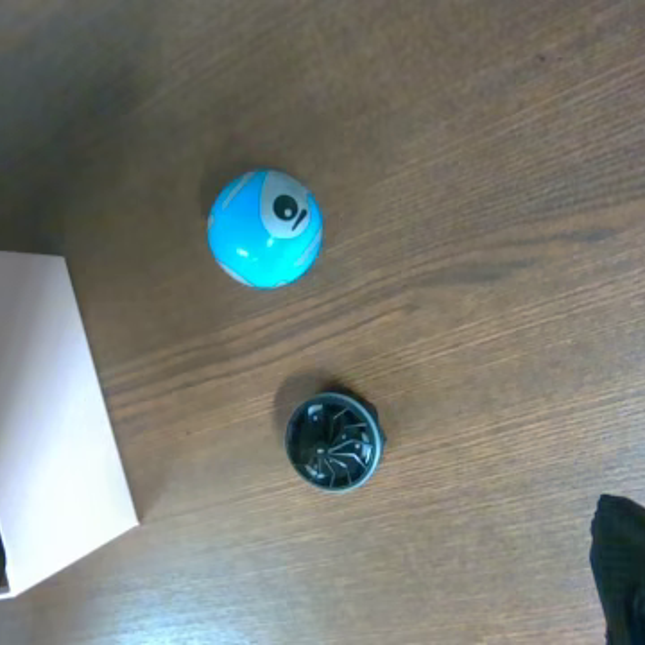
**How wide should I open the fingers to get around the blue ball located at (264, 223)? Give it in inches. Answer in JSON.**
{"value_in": 2.3}

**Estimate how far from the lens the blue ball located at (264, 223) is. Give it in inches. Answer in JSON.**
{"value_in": 11.0}

